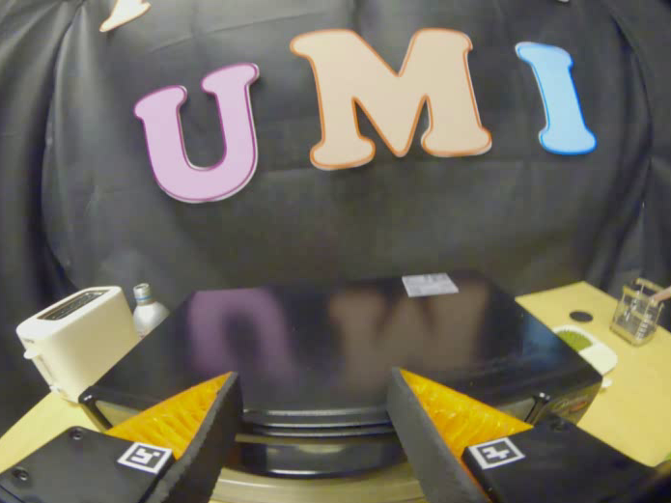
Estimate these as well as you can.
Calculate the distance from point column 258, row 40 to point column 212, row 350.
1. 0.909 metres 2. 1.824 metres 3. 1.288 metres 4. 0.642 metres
4.
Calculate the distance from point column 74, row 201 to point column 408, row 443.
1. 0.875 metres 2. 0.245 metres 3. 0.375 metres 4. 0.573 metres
1.
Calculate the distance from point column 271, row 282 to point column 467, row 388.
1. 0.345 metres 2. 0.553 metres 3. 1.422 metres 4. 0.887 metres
2.
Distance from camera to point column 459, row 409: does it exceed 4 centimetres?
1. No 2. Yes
2.
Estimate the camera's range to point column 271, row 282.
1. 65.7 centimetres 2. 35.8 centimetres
1.
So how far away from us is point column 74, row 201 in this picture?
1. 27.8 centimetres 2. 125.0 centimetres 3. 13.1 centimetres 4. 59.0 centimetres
4.
